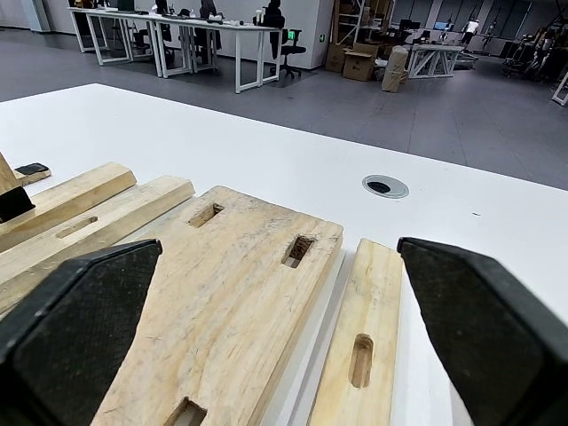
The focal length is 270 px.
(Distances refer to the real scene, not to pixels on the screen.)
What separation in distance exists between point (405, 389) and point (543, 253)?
9.19 inches

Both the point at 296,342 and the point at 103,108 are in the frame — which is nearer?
the point at 296,342

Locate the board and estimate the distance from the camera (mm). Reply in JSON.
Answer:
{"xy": [223, 294], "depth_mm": 172}

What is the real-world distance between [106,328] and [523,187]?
504 mm

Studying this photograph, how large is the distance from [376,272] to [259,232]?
9.7 centimetres

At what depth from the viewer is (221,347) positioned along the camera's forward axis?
0.476ft

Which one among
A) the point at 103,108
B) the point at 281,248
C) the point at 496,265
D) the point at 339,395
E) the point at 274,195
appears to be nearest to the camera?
the point at 496,265

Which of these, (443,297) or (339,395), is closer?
(443,297)

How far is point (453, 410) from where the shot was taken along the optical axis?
0.155 m

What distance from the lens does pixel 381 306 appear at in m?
0.181

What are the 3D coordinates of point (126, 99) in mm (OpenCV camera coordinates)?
(-320, -267, 557)

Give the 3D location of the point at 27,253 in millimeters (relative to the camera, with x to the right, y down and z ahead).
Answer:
(-181, 17, 190)

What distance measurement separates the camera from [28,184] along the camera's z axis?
29.6cm

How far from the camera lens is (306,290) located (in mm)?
180

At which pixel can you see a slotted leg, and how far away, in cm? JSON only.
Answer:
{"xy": [364, 347], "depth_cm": 16.4}

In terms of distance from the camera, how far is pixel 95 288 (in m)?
0.065

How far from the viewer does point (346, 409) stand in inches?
5.18

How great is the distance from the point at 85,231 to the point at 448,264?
244 mm

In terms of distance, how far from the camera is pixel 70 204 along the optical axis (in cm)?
25.0
